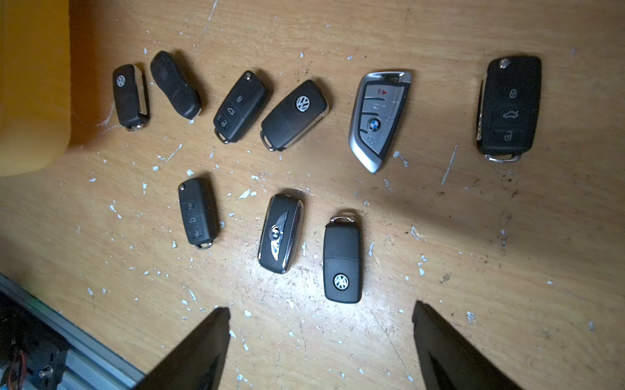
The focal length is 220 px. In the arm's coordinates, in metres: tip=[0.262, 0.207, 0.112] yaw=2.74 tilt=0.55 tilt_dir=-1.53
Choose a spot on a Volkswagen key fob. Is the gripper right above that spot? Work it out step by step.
Volkswagen key fob: pixel (342, 263)
Where the gripper would land: (344, 262)
Offset right in the picture ≈ -0.002 m
Offset up in the picture ≈ -0.002 m
Picture right, in the arm's axes = (cos(yaw), sin(yaw)) = (cos(2.74), sin(2.74)) = (-0.920, 0.391)
Picture up, in the arm's axes = (-sin(yaw), cos(yaw)) = (-0.391, -0.920)
Move = offset right × picture right + offset up × picture up = -0.002 × (-0.920, 0.391) + (-0.002) × (-0.391, -0.920) = (0.003, 0.001) m
New position = tip + move = (0.262, 0.207) + (0.003, 0.001) = (0.265, 0.208) m
Distance to move = √(0.003² + 0.001²) = 0.003 m
Lined up (within 0.02 m)? 0.003 < 0.02, so yes
